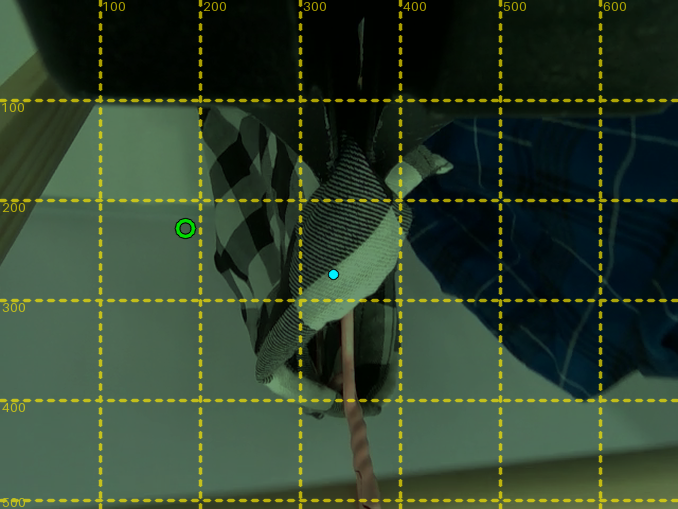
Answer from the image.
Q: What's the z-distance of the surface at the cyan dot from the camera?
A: Roughly 11.0 centimeters.
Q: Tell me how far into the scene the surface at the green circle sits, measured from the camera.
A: Looks like 70.2 centimeters.
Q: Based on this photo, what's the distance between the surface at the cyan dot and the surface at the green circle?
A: Looks like 64.7 centimeters.
